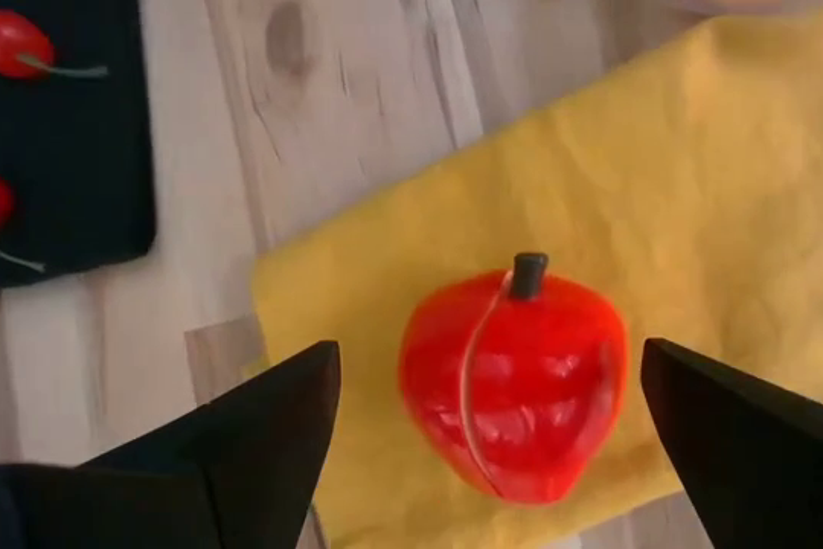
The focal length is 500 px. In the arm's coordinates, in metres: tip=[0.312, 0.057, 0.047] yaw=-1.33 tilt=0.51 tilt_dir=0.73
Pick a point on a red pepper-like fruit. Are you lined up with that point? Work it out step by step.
Red pepper-like fruit: pixel (509, 386)
Where the gripper would land: (501, 358)
Gap right in the picture ≈ 0.001 m
Gap up in the picture ≈ -0.007 m
Picture right, in the arm's axes = (cos(yaw), sin(yaw)) = (cos(-1.33), sin(-1.33)) = (0.238, -0.971)
Picture up, in the arm's axes = (-sin(yaw), cos(yaw)) = (0.971, 0.238)
Move = gap right × picture right + gap up × picture up = 0.001 × (0.238, -0.971) + (-0.007) × (0.971, 0.238) = (-0.007, -0.003) m
Target = tip + move = (0.312, 0.057) + (-0.007, -0.003) = (0.305, 0.054) m
Distance to move = √((-0.007)² + (-0.003)²) = 0.008 m
Lined up (within 0.02 m)? 0.008 < 0.02, so yes
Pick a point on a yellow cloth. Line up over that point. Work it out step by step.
Yellow cloth: pixel (715, 199)
Where the gripper would land: (501, 358)
Gap right in the picture ≈ 0.057 m
Gap up in the picture ≈ 0.044 m
Picture right, in the arm's axes = (cos(yaw), sin(yaw)) = (cos(-1.33), sin(-1.33)) = (0.238, -0.971)
Picture up, in the arm's axes = (-sin(yaw), cos(yaw)) = (0.971, 0.238)
Move = gap right × picture right + gap up × picture up = 0.057 × (0.238, -0.971) + 0.044 × (0.971, 0.238) = (0.056, -0.045) m
Target = tip + move = (0.312, 0.057) + (0.056, -0.045) = (0.368, 0.012) m
Distance to move = √(0.056² + (-0.045)²) = 0.072 m
Lined up to begin with (within 0.02 m)? 0.072 ≥ 0.02, so no
